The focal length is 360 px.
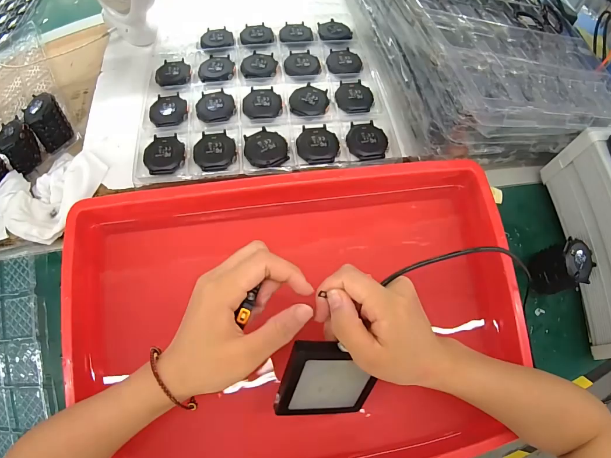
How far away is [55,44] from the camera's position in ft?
1.542

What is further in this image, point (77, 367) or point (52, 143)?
point (52, 143)

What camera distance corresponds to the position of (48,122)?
356 millimetres

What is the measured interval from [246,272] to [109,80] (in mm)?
396

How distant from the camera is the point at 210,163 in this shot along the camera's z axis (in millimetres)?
378

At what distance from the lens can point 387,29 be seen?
0.416 metres

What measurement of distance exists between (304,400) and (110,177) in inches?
12.60

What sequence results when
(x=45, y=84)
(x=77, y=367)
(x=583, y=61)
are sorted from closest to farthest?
1. (x=77, y=367)
2. (x=583, y=61)
3. (x=45, y=84)

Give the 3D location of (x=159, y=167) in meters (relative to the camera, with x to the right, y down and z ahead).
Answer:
(-0.159, -0.068, 0.365)

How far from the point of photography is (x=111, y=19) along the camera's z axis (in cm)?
44.5

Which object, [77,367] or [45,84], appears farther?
[45,84]

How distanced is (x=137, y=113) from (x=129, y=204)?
0.164 m

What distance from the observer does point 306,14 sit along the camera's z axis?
1.612ft

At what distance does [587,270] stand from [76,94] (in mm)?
728

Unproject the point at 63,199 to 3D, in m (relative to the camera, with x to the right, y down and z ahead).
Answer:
(-0.283, -0.035, 0.352)

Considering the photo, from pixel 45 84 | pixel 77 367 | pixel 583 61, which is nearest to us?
pixel 77 367

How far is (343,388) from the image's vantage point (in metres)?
0.279

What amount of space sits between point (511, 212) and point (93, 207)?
1.648 feet

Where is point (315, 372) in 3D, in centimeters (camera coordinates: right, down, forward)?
(0.8, 11.1, 26.2)

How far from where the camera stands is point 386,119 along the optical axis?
41.6 centimetres

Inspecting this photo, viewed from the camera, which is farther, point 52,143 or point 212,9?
point 212,9

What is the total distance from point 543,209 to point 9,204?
0.706 metres

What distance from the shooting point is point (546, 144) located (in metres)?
0.362
